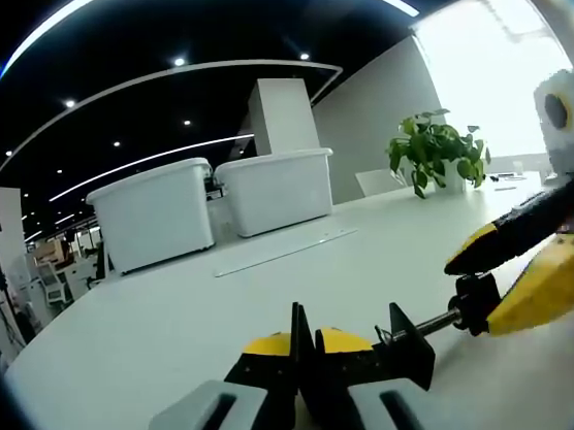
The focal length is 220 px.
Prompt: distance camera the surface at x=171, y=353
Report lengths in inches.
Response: 5.7 in

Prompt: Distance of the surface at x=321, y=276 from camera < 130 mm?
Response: no

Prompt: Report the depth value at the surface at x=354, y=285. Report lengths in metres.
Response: 0.208 m

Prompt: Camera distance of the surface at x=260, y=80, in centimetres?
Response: 270.1 cm

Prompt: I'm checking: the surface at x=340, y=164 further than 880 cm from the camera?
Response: no

